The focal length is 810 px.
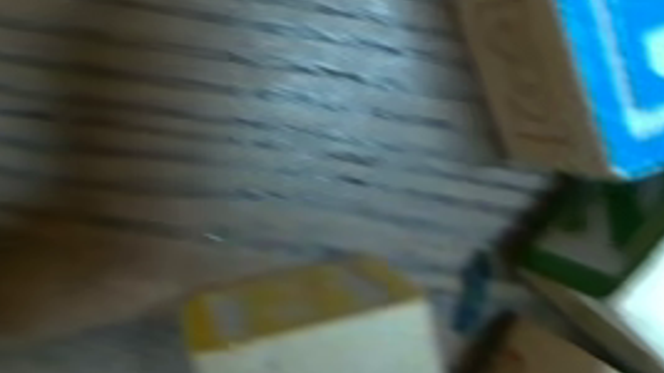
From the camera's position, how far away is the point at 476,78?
0.416ft

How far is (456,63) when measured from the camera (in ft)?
0.41

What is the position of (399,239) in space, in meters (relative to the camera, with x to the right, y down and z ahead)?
(0.010, 0.008, 0.127)

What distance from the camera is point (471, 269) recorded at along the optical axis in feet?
0.43

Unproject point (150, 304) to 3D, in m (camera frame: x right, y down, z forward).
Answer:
(-0.028, 0.018, 0.121)

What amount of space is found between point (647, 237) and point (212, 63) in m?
0.06

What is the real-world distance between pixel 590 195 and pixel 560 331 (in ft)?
0.07

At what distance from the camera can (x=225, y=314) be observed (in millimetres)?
108

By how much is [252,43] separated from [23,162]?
0.04 metres

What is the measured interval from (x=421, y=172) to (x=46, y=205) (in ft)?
0.19

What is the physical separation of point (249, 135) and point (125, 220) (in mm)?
23

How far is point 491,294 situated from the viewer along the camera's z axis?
131 millimetres

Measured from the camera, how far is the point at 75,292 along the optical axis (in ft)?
0.39

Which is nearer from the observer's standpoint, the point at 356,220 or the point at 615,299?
the point at 615,299

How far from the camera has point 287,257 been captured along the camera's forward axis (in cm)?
12.4

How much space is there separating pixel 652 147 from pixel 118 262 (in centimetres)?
7.4

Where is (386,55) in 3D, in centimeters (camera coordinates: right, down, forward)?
(0.8, -2.0, 12.4)

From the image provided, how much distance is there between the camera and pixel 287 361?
9.4cm

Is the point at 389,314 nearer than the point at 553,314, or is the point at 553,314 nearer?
the point at 389,314

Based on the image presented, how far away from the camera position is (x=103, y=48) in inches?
4.55
